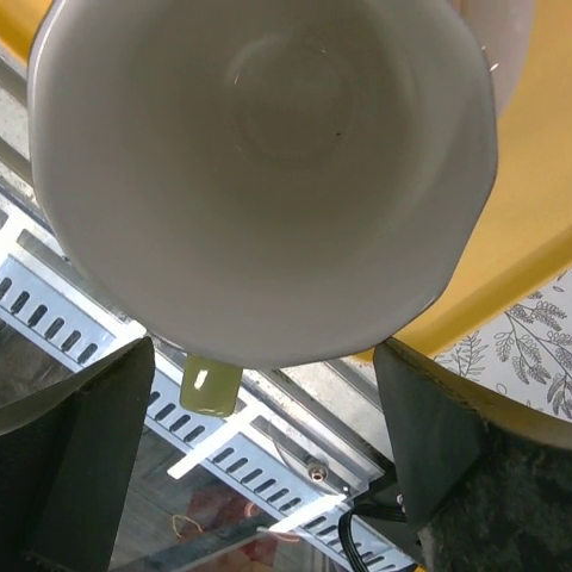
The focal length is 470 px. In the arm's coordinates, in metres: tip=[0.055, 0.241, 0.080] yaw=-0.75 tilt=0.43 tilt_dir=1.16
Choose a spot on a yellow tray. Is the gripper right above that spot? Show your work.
Yellow tray: at (567, 193)
Spot straight below the gripper: (289, 261)
Gap right in the image ≈ 0.109 m
Gap up in the image ≈ 0.035 m
Image right, in the arm's axes = (cos(yaw), sin(yaw)) = (cos(-0.75), sin(-0.75)) = (0.732, -0.682)
Image up, in the arm's axes = (-sin(yaw), cos(yaw)) = (0.682, 0.732)
Move = gap right × image right + gap up × image up = 0.109 × (0.732, -0.682) + 0.035 × (0.682, 0.732) = (0.104, -0.049) m
Goal = tip + move = (0.055, 0.241) + (0.104, -0.049) = (0.159, 0.192) m
Length of the move = √(0.104² + (-0.049)²) = 0.115 m
Lined up (within 0.02 m)? 0.115 ≥ 0.02, so no
